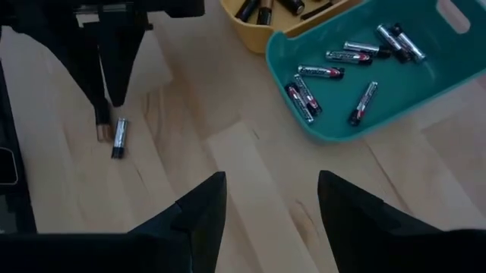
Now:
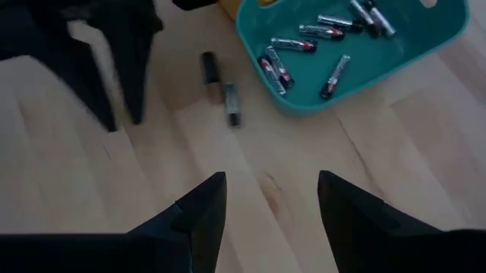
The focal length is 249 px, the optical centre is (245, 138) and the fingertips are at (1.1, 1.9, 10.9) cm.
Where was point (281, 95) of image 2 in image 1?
[309, 123]
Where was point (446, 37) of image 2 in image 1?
[483, 65]
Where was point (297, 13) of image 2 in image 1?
[323, 41]
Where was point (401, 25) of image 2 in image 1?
[431, 50]
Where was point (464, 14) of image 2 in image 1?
out of view
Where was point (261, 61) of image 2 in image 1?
[288, 89]
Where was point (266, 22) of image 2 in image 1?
[293, 51]
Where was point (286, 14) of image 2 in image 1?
[312, 44]
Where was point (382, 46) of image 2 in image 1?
[411, 71]
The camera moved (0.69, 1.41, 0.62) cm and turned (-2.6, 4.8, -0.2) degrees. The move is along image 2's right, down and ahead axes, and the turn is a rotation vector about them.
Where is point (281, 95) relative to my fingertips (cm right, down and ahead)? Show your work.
Match in image 1: (309, 123)
Lens distortion: small
Without the rotation = (309, 123) rotated by (2.6, -4.8, 0.2) degrees = (287, 112)
Disparity in y = 112 - 95 = 17 px
Pixels from centre = 112 - 138 = -26 px
Depth = (focal length * move down - pixels from centre * move ahead) / disparity = (249 * 1.41 - (-26) * 0.62) / 17 = (351.09 - (-16.12)) / 17 = 367.21 / 17 = 21.6 cm
Right of the camera = (x - centre x) * depth / focal length = (281 - 245) * 21.6 / 249 = 3.1 cm
Down from the camera = (y - centre y) * depth / focal length = (95 - 138) * 21.6 / 249 = -3.7 cm
Offset = (right, down, depth) - fingertips = (3.1, -3.7, 21.6) - (1.1, 1.9, 10.9) = (2.0, -5.6, 10.7) cm
Between the fingers? no
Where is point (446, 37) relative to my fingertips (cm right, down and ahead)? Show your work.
Match in image 1: (483, 65)
Lens distortion: small
Without the rotation = (483, 65) rotated by (2.6, -4.8, 0.2) degrees = (449, 59)
Disparity in y = 59 - 37 = 22 px
Pixels from centre = 59 - 138 = -79 px
Depth = (focal length * move down - pixels from centre * move ahead) / disparity = (249 * 1.41 - (-79) * 0.62) / 22 = (351.09 - (-48.98)) / 22 = 400.07 / 22 = 18.2 cm
Right of the camera ~ 14.9 cm
Down from the camera ~ -7.5 cm
Offset = (right, down, depth) - fingertips = (14.9, -7.5, 18.2) - (1.1, 1.9, 10.9) = (13.8, -9.4, 7.3) cm
Between the fingers? no
